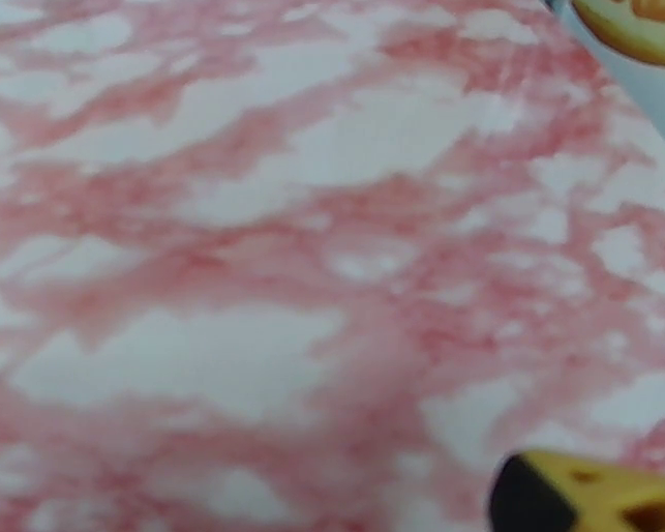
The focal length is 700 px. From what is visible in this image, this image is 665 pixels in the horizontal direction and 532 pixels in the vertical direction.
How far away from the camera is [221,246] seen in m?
0.26

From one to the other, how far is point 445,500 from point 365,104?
19.8cm

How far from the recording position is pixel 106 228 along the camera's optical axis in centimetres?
25.7

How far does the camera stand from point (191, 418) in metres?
0.21

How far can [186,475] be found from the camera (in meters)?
0.20

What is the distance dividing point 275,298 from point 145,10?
0.22 m

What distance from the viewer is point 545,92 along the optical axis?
0.36m

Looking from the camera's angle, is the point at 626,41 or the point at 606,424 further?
the point at 626,41

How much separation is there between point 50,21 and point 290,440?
0.28m

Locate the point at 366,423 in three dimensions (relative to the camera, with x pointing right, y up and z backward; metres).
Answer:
(0.012, -0.051, -0.218)

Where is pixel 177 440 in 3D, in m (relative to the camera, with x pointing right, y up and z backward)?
(-0.046, -0.055, -0.205)

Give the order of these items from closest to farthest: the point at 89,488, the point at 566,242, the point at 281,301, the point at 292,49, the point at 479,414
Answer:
1. the point at 89,488
2. the point at 479,414
3. the point at 281,301
4. the point at 566,242
5. the point at 292,49

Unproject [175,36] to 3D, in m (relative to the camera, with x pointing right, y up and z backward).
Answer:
(-0.084, 0.124, -0.354)

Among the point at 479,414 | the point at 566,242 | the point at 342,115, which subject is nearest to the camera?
the point at 479,414

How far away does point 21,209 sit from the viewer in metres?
0.26

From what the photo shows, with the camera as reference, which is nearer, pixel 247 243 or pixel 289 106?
pixel 247 243

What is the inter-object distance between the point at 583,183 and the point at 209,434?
8.14 inches

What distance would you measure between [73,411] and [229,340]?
0.189 feet

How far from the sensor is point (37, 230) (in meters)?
0.25

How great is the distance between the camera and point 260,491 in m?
0.20

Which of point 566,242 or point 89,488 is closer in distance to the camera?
point 89,488

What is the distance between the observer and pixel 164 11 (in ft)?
1.22

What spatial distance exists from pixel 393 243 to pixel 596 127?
151 millimetres
